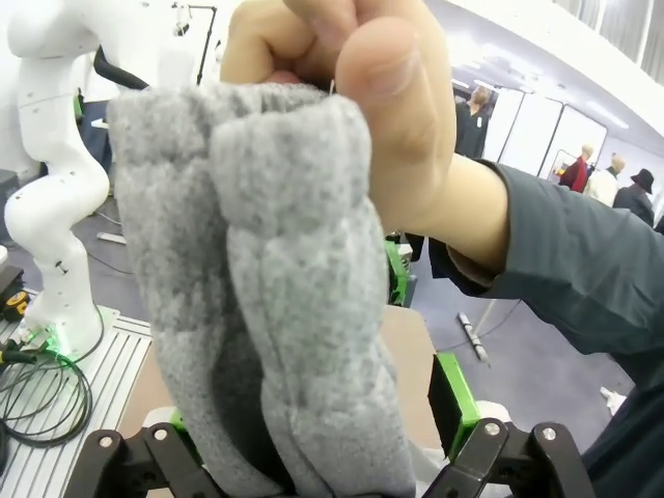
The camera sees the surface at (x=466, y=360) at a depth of 225.9 cm.
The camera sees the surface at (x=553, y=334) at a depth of 279.6 cm.
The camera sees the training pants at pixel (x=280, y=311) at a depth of 6.4 cm.
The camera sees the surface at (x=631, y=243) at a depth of 23.2 cm.
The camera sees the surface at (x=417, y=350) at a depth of 81.2 cm.
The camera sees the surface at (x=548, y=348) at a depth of 260.6 cm.
